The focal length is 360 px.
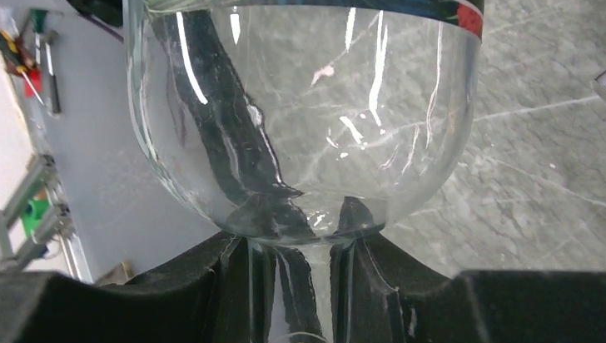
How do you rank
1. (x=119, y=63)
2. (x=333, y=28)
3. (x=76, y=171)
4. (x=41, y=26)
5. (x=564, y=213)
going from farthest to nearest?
1. (x=41, y=26)
2. (x=76, y=171)
3. (x=119, y=63)
4. (x=564, y=213)
5. (x=333, y=28)

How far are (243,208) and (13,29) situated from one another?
1.09 metres

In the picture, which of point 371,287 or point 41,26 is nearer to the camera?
point 371,287

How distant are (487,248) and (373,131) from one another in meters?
0.30

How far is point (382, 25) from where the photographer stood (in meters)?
0.07

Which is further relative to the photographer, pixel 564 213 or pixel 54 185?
pixel 54 185

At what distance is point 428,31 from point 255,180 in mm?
48

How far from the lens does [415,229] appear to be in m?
0.35

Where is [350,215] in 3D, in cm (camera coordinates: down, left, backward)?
(1.0, -1.1, -8.2)

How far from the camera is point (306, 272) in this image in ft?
0.35

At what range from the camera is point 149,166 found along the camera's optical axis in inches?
23.35

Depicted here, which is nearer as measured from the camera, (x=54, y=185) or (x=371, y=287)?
(x=371, y=287)

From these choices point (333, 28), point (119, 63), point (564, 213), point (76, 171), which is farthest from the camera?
point (76, 171)

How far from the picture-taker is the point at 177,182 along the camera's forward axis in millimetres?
85

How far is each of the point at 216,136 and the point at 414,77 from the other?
43 mm

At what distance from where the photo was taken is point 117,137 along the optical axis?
646 millimetres

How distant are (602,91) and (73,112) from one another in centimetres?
83.3

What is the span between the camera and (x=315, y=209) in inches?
3.14

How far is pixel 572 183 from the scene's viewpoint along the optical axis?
0.28 metres

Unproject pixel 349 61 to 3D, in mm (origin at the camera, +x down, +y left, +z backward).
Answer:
(-21, -9, -68)

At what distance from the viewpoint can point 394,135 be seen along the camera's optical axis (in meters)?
0.07

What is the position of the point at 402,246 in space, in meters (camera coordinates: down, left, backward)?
(0.076, -0.100, -0.360)

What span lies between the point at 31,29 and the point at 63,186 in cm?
36.3
